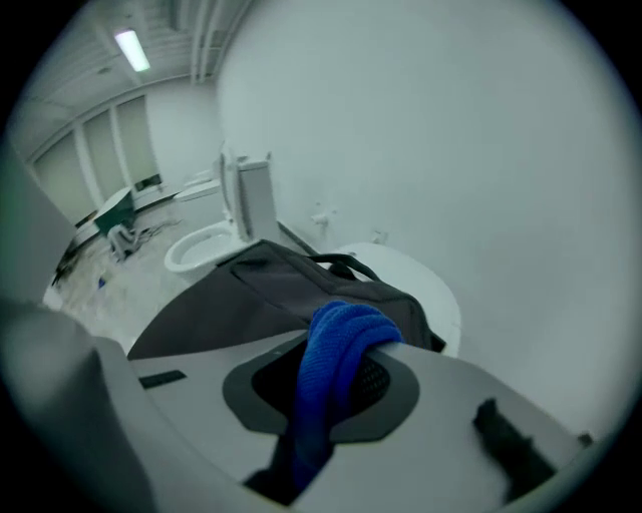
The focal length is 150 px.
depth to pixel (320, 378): 66mm.
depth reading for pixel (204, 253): 712mm.
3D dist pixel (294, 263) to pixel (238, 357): 176mm.
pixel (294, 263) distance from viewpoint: 232mm.
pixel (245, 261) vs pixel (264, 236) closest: Pixel (245, 261).
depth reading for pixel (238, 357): 61mm.
